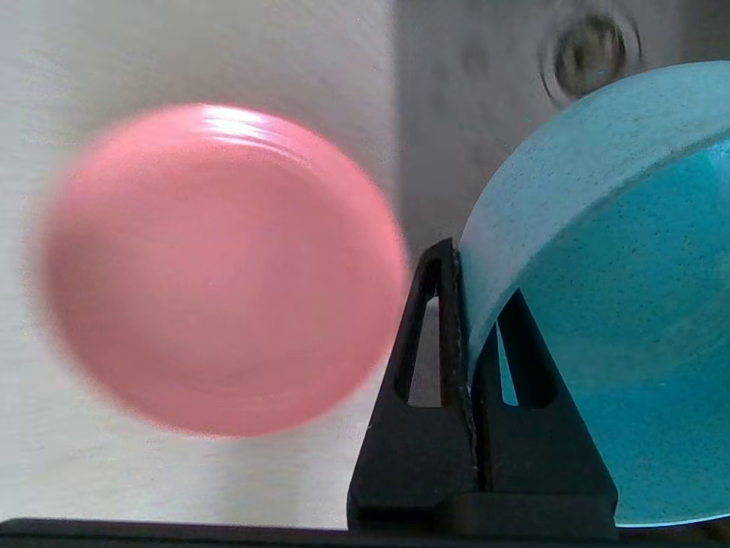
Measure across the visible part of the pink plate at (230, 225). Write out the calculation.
True size ≈ 18.8 cm
Opposite edges: (192, 431), (252, 111)
Apparent size = √((252 − 192)² + (431 − 111)²) = 326 px
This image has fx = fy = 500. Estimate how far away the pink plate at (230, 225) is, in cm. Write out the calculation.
Distance = focal length × true size / apparent size = 500 × 18.8 / 326 = 28.8 cm
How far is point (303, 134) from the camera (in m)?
0.258
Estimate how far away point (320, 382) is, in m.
0.298
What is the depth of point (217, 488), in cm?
34.6
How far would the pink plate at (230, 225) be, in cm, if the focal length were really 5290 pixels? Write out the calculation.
Distance = focal length × true size / apparent size = 5290 × 18.8 / 326 = 305.1 cm
